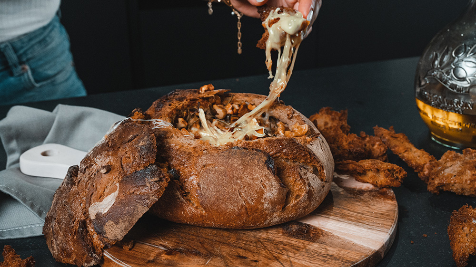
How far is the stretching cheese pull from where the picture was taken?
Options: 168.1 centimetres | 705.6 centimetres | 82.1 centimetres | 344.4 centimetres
82.1 centimetres

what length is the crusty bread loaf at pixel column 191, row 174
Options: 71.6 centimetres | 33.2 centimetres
33.2 centimetres

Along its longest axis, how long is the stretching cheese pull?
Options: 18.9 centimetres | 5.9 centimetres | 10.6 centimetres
18.9 centimetres

